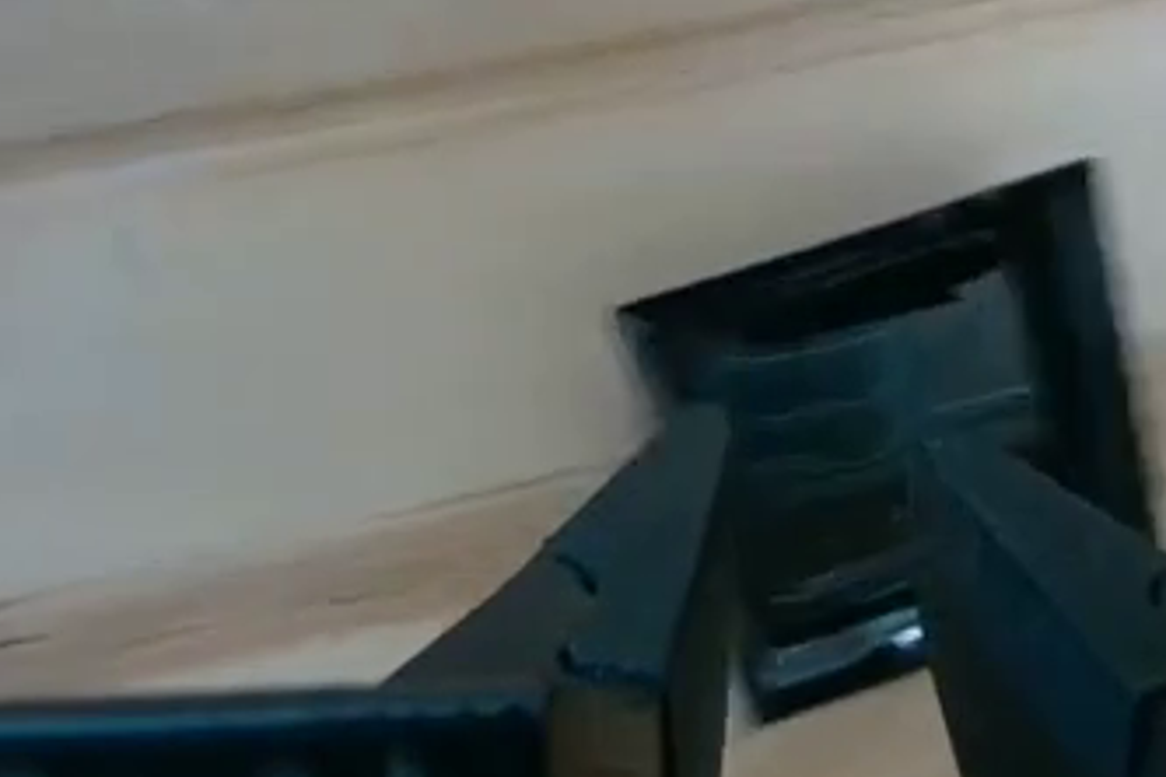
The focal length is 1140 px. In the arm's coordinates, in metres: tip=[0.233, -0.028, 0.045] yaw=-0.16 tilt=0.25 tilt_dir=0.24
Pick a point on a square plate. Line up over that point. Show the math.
Square plate: at (905, 404)
Going straight down, the gripper lands at: (737, 335)
Gap right in the image ≈ 0.023 m
Gap up in the image ≈ -0.010 m
Image right, in the arm's axes = (cos(yaw), sin(yaw)) = (cos(-0.16), sin(-0.16)) = (0.987, -0.159)
Image up, in the arm's axes = (-sin(yaw), cos(yaw)) = (0.159, 0.987)
Move = gap right × image right + gap up × image up = 0.023 × (0.987, -0.159) + (-0.010) × (0.159, 0.987) = (0.021, -0.014) m
New position = tip + move = (0.233, -0.028) + (0.021, -0.014) = (0.254, -0.042) m
Distance to move = √(0.021² + (-0.014)²) = 0.025 m
Lined up before moving (within 0.02 m)? 0.025 ≥ 0.02, so no
